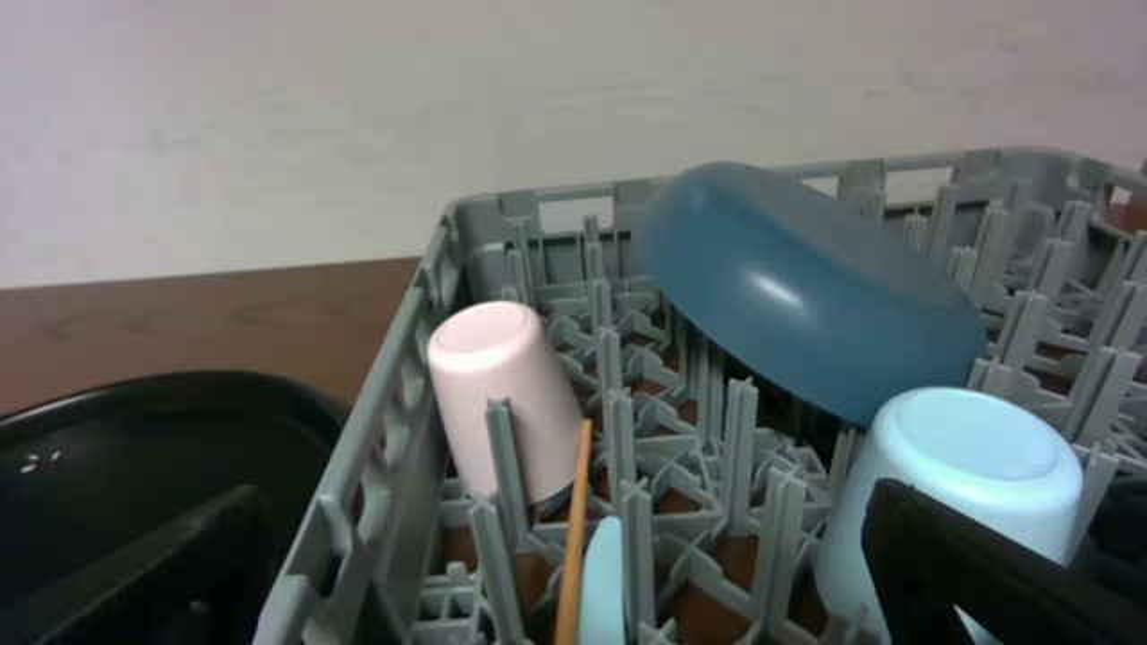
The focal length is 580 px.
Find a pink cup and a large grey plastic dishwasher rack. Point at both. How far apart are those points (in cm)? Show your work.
Pink cup: pixel (491, 355), depth: about 26.1 cm
Large grey plastic dishwasher rack: pixel (1045, 266), depth: about 40.5 cm
Difference in the image plane: about 37.4 cm
Depth difference = 40.5 - 26.1 = 14.4 cm
Total distance = sqrt(difference in the image plane^2 + depth difference^2) = sqrt(37.4^2 + 14.4^2) = 40.1 cm
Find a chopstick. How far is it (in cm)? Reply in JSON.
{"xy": [576, 538], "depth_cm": 24.9}
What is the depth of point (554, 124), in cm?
55.8
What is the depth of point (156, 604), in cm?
6.3
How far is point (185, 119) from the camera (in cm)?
55.9
